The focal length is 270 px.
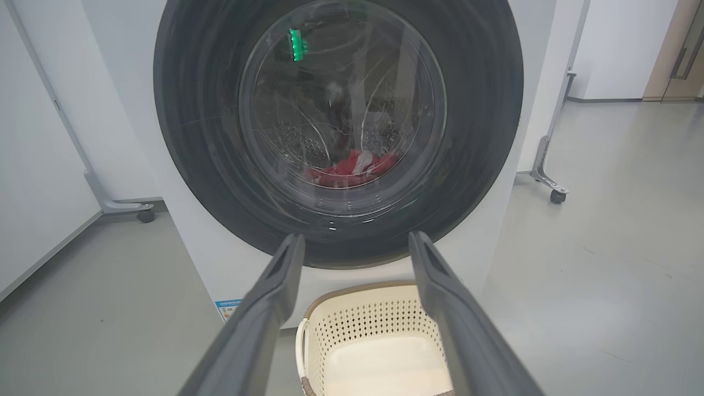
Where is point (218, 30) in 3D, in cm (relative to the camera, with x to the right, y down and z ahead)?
(-14.4, -17.7, 29.1)

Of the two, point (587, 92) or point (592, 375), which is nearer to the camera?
point (592, 375)

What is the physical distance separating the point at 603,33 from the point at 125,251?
147.93 inches

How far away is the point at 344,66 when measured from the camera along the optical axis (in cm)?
38.1

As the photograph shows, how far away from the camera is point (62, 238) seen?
798 mm

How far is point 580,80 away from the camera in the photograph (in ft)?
8.442

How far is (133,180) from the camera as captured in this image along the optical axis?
920 mm

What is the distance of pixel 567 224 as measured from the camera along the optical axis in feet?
2.884

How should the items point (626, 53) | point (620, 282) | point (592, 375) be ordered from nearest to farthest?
point (592, 375), point (620, 282), point (626, 53)

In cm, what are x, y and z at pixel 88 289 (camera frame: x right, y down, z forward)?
(-68.5, 25.5, 68.5)

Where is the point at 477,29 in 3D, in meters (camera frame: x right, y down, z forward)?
(0.143, -0.183, 0.300)

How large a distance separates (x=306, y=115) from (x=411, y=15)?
20.6 cm

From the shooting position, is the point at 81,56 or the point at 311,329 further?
the point at 81,56

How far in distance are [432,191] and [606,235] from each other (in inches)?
31.88

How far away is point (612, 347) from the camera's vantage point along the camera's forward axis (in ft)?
1.668

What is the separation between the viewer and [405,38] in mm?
343

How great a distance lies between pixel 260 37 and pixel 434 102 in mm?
240

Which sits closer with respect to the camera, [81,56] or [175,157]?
[175,157]

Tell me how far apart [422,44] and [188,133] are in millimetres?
305

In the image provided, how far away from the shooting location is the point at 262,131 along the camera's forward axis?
395 millimetres

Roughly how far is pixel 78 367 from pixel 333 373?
510 mm

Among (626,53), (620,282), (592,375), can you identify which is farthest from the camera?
(626,53)

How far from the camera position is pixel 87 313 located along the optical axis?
2.033 ft
